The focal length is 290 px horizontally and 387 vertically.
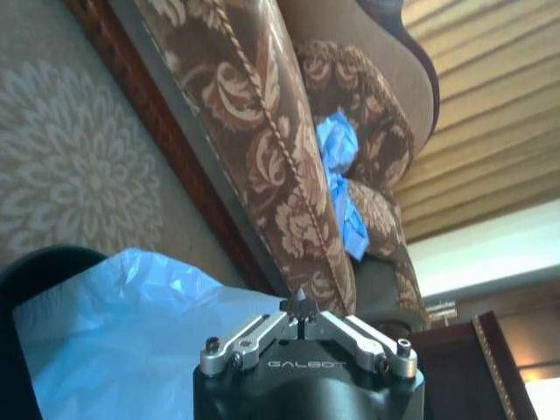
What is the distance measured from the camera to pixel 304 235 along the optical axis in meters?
0.900

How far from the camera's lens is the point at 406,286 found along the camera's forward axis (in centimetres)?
131.4

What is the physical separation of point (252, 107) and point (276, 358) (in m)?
0.600

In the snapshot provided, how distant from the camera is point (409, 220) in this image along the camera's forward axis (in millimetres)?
3109

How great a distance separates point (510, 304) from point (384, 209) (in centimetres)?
149.2

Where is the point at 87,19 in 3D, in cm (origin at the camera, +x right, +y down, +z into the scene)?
(-43.9, -32.3, 63.3)

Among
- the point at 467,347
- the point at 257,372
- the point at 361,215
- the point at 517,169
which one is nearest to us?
the point at 257,372

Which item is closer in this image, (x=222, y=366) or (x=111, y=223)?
(x=222, y=366)

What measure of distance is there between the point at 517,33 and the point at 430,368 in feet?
7.556

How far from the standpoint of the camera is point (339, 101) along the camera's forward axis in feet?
4.263

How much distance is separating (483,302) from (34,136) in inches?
104.84

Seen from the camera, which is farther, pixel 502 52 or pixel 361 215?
pixel 502 52

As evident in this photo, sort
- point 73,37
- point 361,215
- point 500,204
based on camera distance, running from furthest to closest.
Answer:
point 500,204
point 361,215
point 73,37

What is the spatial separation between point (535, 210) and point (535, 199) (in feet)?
2.461

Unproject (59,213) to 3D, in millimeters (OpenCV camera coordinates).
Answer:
(-485, 3, 611)

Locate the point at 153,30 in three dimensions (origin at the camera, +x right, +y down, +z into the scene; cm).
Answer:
(-26.7, -27.9, 57.9)

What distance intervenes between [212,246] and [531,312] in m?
2.420

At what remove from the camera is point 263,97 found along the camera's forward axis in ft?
2.232

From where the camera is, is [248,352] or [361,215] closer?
[248,352]

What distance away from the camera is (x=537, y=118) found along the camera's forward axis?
2.369 metres

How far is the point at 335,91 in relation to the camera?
128.2 cm

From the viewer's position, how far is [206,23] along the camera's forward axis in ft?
1.909

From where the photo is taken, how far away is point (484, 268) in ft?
7.300
